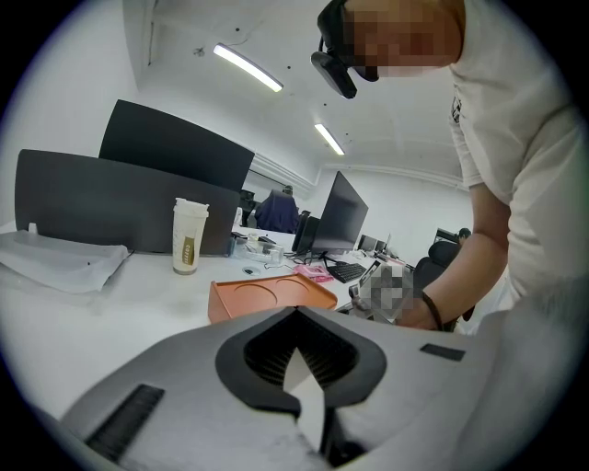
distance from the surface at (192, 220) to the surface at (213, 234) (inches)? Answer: 6.5
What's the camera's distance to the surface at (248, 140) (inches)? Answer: 114.9
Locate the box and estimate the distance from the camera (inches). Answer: (268, 299), 10.0 in
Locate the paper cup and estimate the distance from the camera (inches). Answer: (189, 236), 12.0 in
